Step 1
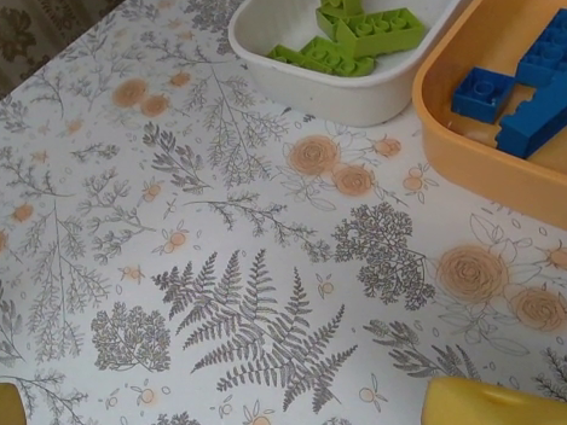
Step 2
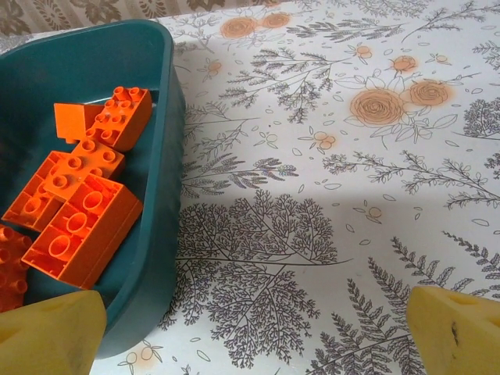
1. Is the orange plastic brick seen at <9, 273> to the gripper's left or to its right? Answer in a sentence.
Measured against the claw, the orange plastic brick seen at <9, 273> lies left.
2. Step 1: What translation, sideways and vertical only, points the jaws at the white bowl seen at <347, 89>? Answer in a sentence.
Aligning the claw with the white bowl seen at <347, 89> in the end effector's frame takes 0.094 meters to the right and 0.016 meters up.
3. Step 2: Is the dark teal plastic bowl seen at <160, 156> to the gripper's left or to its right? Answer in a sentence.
Relative to my fingers, the dark teal plastic bowl seen at <160, 156> is on my left.
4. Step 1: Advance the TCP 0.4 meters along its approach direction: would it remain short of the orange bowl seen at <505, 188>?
no
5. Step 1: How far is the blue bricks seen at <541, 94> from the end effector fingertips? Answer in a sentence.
Measured at the fingertips, my distance to the blue bricks seen at <541, 94> is 0.329 meters.
